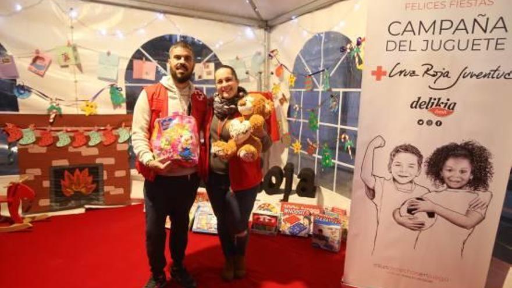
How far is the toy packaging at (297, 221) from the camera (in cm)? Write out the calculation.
Endpoints: (280, 212), (320, 212)
Actual span: about 32.1 cm
Apparent span = 320 - 280 = 40 px
Focal length: about 290 px
Depth = focal length * actual span / apparent span = 290 * 32.1 / 40 = 232.7 cm
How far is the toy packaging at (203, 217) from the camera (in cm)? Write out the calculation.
Endpoints: (205, 201), (205, 233)
Actual span: about 25.0 cm
Apparent span = 233 - 201 = 32 px
Depth = focal length * actual span / apparent span = 290 * 25.0 / 32 = 226.6 cm
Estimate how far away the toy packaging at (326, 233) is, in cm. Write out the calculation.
Endpoints: (326, 214), (326, 250)
Actual span: about 24.7 cm
Apparent span = 250 - 214 = 36 px
Depth = focal length * actual span / apparent span = 290 * 24.7 / 36 = 199.0 cm
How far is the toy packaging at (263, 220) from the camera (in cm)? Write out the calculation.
Endpoints: (265, 202), (265, 234)
Actual span: about 25.2 cm
Apparent span = 234 - 202 = 32 px
Depth = focal length * actual span / apparent span = 290 * 25.2 / 32 = 228.4 cm
